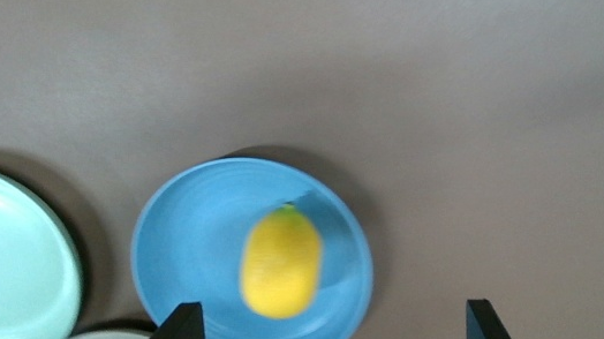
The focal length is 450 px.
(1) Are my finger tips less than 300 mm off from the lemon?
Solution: Yes.
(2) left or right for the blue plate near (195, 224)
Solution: Left.
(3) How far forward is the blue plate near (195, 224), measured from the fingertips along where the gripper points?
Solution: 222 mm.
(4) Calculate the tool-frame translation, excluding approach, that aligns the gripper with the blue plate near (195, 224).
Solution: Left by 136 mm, then down by 35 mm.
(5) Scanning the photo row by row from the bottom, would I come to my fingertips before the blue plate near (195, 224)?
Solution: Yes.
